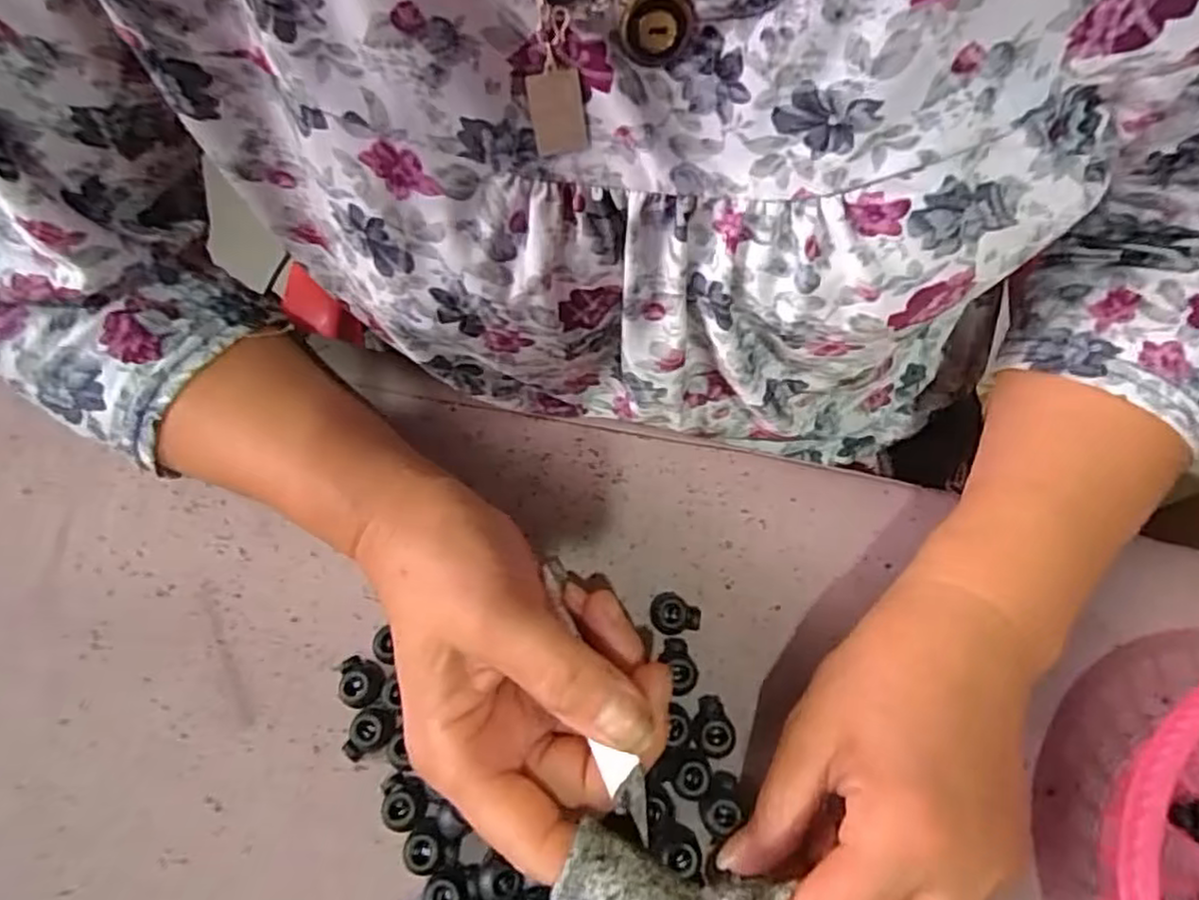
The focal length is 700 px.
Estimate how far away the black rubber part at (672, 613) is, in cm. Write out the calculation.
Edge pixels: (649, 613), (701, 613)
Physical size ~ 2.1 cm
Apparent size = 701 - 649 = 52 px
Distance from the camera = focal length * physical size / apparent size = 700 * 2.1 / 52 = 28.3 cm
